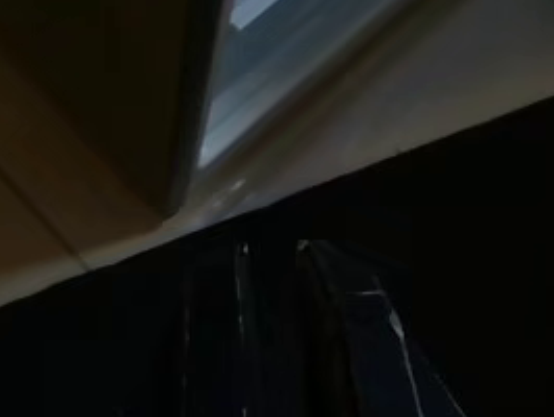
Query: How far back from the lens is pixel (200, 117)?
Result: 525 millimeters
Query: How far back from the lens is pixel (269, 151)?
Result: 805 millimeters
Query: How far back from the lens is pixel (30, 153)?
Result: 787 millimeters
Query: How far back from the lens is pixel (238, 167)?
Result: 791 millimeters
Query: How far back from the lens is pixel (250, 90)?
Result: 680 millimeters
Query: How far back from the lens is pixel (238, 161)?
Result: 792 millimeters
